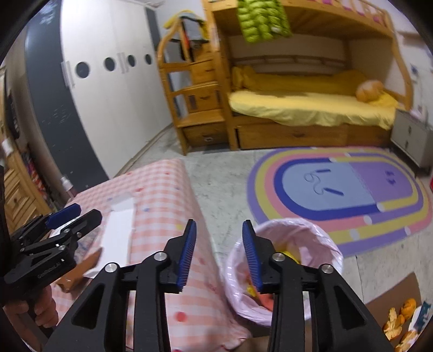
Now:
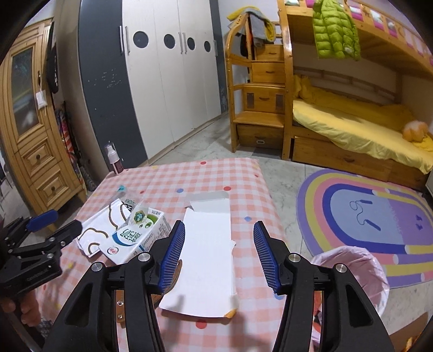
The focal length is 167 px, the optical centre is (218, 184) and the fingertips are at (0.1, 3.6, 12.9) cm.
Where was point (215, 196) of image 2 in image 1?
[125, 198]
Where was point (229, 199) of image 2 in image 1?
[133, 198]
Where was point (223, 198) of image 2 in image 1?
[129, 198]
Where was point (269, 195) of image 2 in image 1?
[175, 187]
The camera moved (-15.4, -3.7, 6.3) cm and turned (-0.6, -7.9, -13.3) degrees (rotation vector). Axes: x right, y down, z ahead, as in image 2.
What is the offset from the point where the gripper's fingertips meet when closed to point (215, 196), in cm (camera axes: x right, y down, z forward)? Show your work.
Same point in image 1: (125, 198)
Lens distortion: too large to triangulate
Depth by eye: about 28.9 cm
Right of the camera = (x - centre x) * depth / focal length = (215 - 218) * 28.9 / 167 = -0.5 cm
Down from the camera = (y - centre y) * depth / focal length = (196 - 184) * 28.9 / 167 = 2.1 cm
Offset = (right, down, depth) - fingertips = (-0.5, 2.1, 28.9) - (0.1, 3.6, 12.9) = (-0.6, -1.5, 16.0) cm
Between the fingers? no
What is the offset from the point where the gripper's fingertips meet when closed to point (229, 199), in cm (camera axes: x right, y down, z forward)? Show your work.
Same point in image 1: (133, 198)
Lens distortion: too large to triangulate
Depth by eye: about 30.7 cm
Right of the camera = (x - centre x) * depth / focal length = (229 - 218) * 30.7 / 167 = 2.0 cm
Down from the camera = (y - centre y) * depth / focal length = (199 - 184) * 30.7 / 167 = 2.8 cm
Offset = (right, down, depth) - fingertips = (2.0, 2.8, 30.7) - (0.1, 3.6, 12.9) = (1.9, -0.8, 17.8) cm
Between the fingers? no
